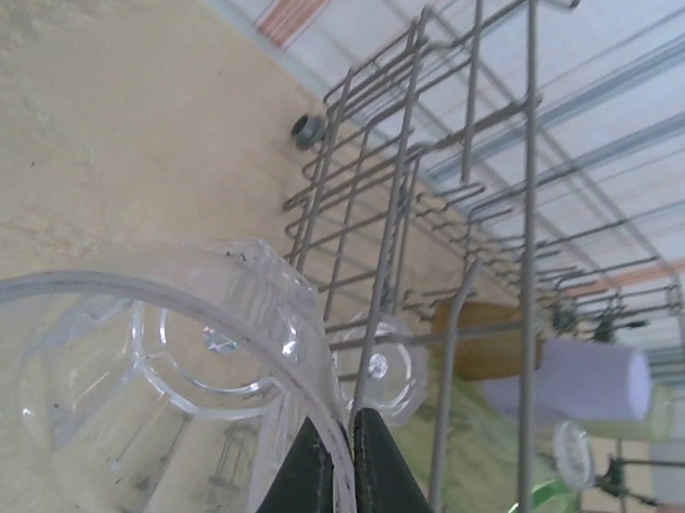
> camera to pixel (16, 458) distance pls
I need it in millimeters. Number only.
260
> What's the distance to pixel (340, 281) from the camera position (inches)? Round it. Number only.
18
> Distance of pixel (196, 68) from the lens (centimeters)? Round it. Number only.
41
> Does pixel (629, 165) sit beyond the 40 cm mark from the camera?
Yes.
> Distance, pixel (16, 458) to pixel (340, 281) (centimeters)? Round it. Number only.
27
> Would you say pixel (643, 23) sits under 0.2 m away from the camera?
No.
